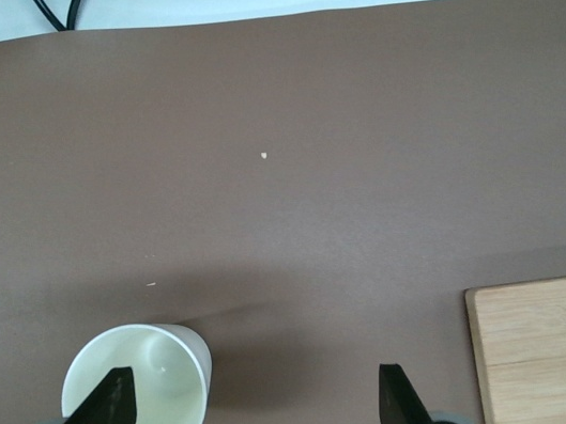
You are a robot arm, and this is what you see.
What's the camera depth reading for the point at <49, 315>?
298mm
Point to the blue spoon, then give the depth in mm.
Blue spoon not visible
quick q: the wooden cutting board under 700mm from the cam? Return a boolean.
True
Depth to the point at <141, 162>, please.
316mm
